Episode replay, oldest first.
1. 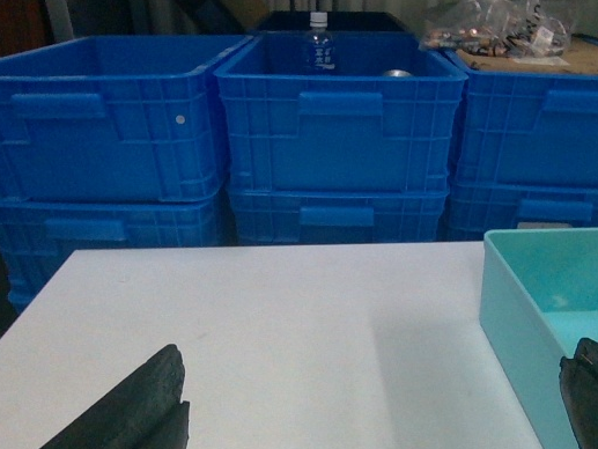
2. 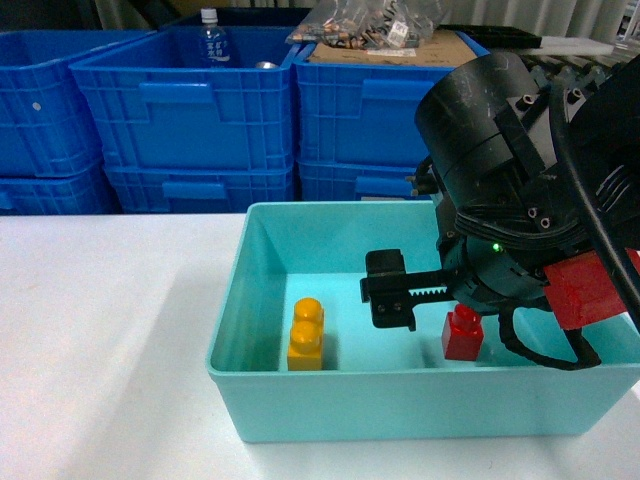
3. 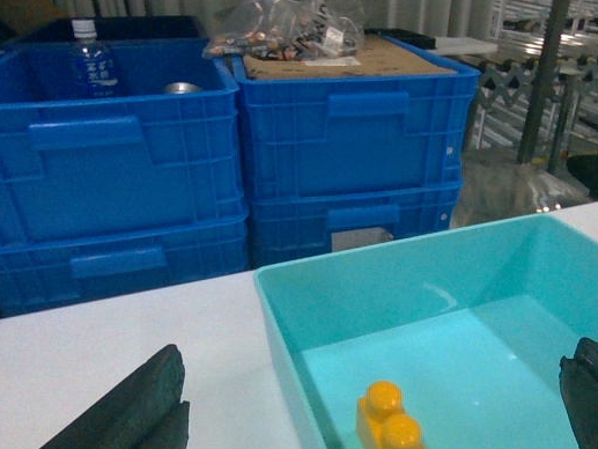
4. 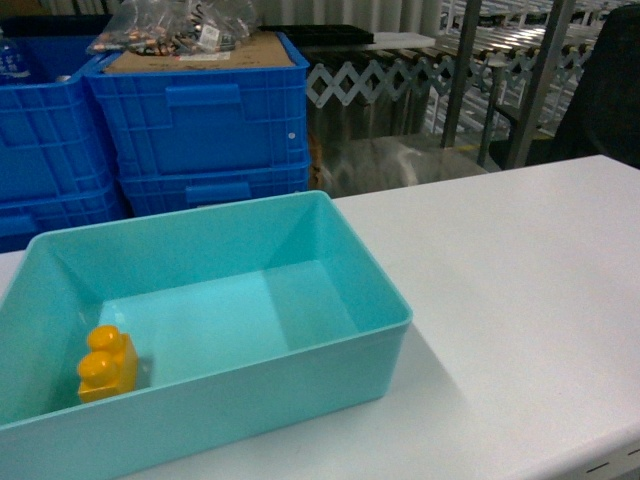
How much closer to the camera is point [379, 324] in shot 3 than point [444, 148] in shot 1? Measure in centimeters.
15.4 cm
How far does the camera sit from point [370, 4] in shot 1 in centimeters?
~198.2 cm
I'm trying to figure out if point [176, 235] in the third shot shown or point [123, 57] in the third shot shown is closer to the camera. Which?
point [176, 235] in the third shot shown
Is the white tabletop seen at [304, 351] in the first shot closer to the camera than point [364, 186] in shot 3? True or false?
true
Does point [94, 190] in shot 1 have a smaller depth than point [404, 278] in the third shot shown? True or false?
false
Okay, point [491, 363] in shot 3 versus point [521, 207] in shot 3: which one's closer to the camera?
point [491, 363] in shot 3
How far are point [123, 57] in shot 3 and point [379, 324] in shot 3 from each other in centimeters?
~67.5 cm
